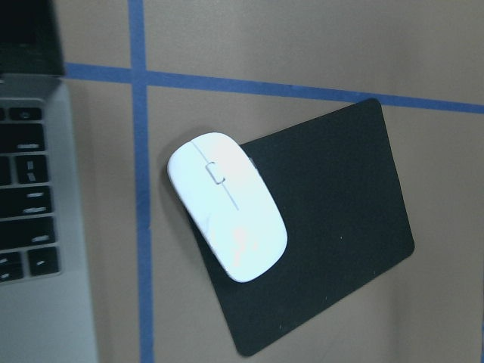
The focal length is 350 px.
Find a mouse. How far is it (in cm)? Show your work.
Location: (228, 206)
Edge pixels: (191, 140), (270, 268)
Size in pixels = √((270 - 191)² + (268 - 140)²) = 150 px
Physical size ≈ 11.1 cm
Depth = focal length · physical size / size in pixels = 350 · 11.1 / 150 = 25.9 cm
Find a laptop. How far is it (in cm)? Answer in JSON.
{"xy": [34, 228], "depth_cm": 21.0}
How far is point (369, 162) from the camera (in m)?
0.328
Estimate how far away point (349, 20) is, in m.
0.312
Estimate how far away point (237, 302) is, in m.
0.278
